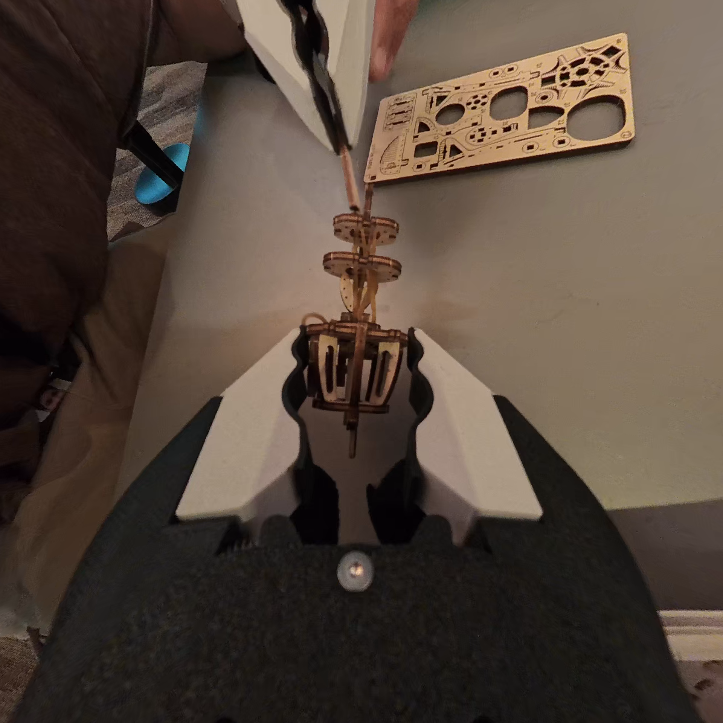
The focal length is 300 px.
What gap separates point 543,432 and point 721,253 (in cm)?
12.2

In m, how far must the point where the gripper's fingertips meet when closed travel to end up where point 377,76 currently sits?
0.13

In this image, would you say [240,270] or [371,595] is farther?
[240,270]

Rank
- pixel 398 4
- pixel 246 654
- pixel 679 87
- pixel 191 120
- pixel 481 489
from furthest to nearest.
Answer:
pixel 191 120 → pixel 679 87 → pixel 398 4 → pixel 481 489 → pixel 246 654

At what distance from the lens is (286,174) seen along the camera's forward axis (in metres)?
0.28

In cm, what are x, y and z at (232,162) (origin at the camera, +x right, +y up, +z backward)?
(-13.2, 20.3, -31.0)

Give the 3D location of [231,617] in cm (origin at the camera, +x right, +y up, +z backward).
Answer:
(-1.9, -3.8, -4.5)

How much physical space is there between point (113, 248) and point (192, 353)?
0.869ft

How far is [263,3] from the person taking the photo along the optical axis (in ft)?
0.44

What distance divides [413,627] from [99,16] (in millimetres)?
506

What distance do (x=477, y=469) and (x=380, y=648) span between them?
0.04 meters

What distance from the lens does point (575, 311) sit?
0.535ft

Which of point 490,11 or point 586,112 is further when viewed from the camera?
point 490,11

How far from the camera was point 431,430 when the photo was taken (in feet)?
0.26

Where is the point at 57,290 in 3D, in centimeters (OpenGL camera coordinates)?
(-31.5, 7.4, -31.4)

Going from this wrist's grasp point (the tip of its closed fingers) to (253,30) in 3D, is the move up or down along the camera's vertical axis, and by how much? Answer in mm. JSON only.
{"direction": "up", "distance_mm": 135}

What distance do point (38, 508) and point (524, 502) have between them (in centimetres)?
42.1

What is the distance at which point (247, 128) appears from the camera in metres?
0.32

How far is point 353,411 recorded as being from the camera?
12.3 centimetres

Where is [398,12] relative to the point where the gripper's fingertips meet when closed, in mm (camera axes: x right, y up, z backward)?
(19, 160, 0)

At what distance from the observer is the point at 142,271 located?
0.36 metres

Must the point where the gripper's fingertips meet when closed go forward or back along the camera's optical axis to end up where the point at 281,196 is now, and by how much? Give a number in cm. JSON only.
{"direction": "forward", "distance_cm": 11.8}

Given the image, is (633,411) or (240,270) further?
(240,270)

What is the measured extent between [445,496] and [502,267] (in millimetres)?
161

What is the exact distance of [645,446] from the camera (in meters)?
0.14

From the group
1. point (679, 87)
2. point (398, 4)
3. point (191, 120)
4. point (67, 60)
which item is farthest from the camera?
point (191, 120)

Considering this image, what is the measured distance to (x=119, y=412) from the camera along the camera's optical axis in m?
0.37
